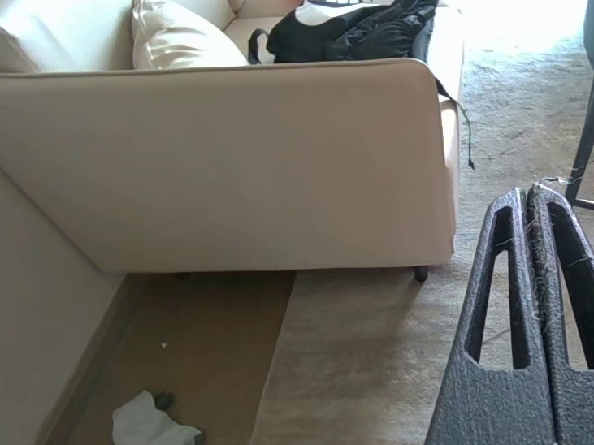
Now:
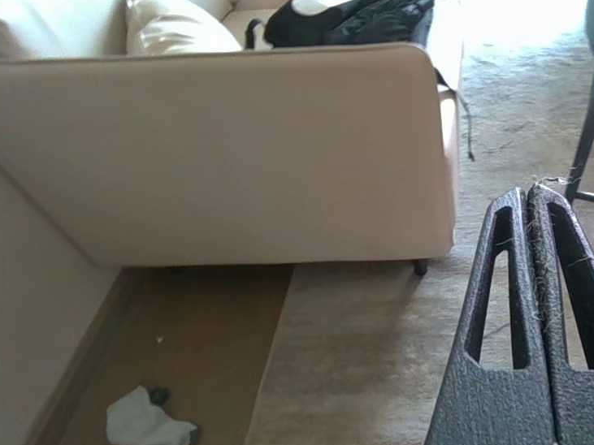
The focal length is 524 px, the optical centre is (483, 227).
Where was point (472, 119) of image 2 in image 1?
[472, 125]
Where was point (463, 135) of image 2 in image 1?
[463, 141]
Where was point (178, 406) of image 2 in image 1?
[183, 411]
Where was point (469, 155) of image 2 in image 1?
[468, 162]
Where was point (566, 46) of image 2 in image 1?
[565, 52]
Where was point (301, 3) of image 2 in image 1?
[303, 14]
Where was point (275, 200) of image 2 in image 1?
[278, 209]
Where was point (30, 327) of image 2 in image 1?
[38, 334]
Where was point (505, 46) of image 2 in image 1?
[505, 52]
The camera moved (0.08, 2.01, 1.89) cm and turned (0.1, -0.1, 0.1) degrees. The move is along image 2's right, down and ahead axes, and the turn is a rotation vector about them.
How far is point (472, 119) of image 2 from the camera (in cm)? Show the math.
Same point in image 1: (472, 125)
Lens distortion: small
With the camera's turn undone = (472, 125) rotated by (-0.1, 0.1, -0.1) degrees = (473, 126)
Shift in y = 126 − 119 = 7 px, too small to triangulate
Depth by eye ≈ 176.1 cm
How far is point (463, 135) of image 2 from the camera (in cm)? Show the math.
Same point in image 1: (463, 141)
Lens distortion: small
With the camera's turn undone = (463, 141) rotated by (-0.1, 0.1, -0.1) degrees = (464, 142)
Shift in y = 142 − 135 = 7 px, too small to triangulate
Depth by eye ≈ 170.6 cm
